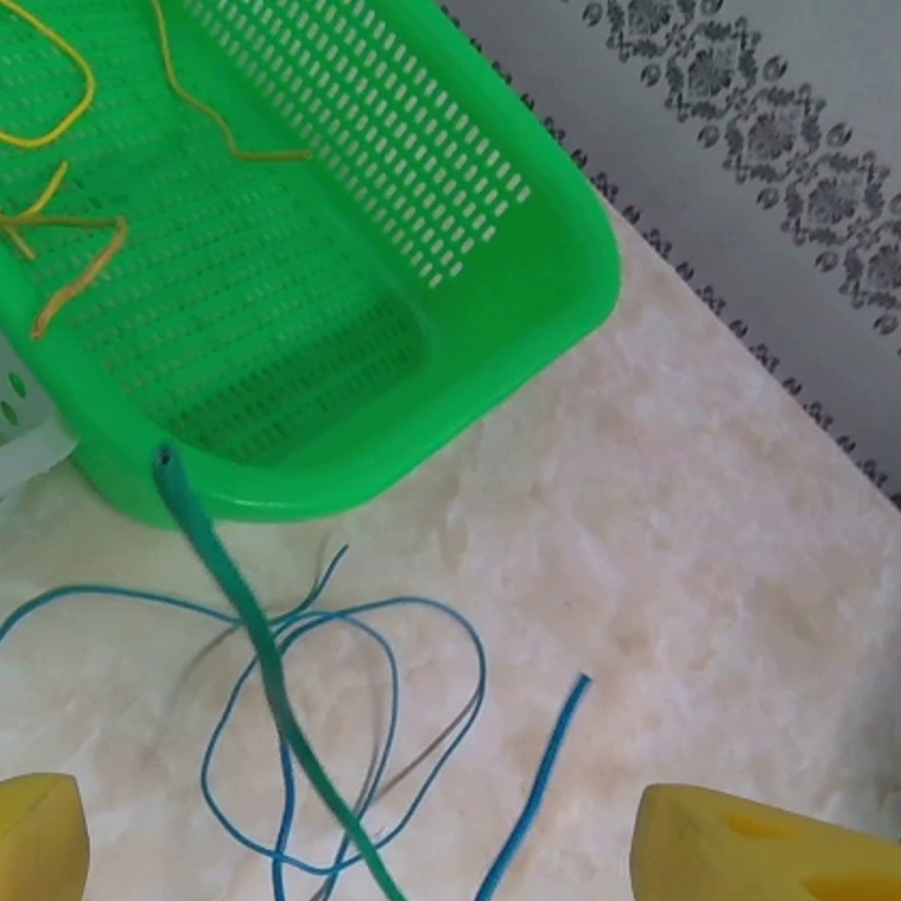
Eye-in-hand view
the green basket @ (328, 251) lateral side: Left
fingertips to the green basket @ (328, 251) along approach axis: 36.0 cm
